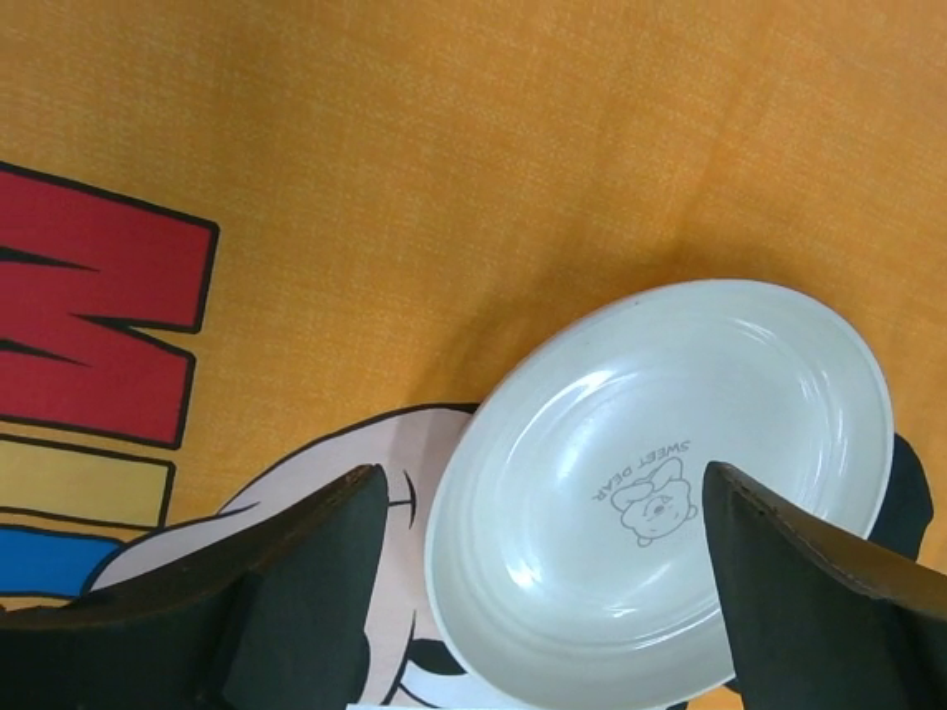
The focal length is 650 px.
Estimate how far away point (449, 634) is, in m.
0.240
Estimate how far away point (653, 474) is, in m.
0.266
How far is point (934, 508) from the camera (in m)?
0.332
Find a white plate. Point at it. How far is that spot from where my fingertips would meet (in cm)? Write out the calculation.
Where the fingertips would meet: pixel (542, 481), depth ≈ 14.9 cm
White plate: pixel (572, 588), depth ≈ 28.1 cm
Ahead = object depth - fingertip depth = 28.1 - 14.9 = 13.2 cm
Right of the fingertips ≈ 1.4 cm
Down from the fingertips ≈ 6.3 cm
Total distance = sqrt(ahead^2 + right^2 + down^2) = sqrt(13.2^2 + 1.4^2 + 6.3^2) = 14.7 cm
